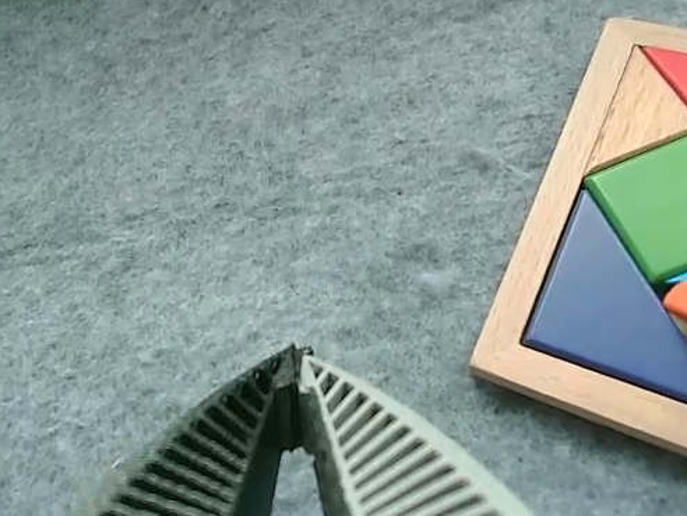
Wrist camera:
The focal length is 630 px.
Tell me the distance between point (559, 424) and the green square seen at (684, 206). In meters, please. Reply in plain English. Answer: It comes to 0.065m.
Tell me the distance between the tray seen at (545, 273) and point (18, 346). In meters, please. Reply in plain English. Answer: It comes to 0.165m.
Tell me the distance between point (479, 65) and point (562, 292). In meters, please. Reply in plain English. Answer: It comes to 0.089m.
Tell me the distance between point (134, 291) and point (594, 502). In meters, please. Reply in plain English. Answer: It comes to 0.145m.
Depth to point (18, 346), please. In meters, please. Reply in plain English. Answer: That's 0.204m.
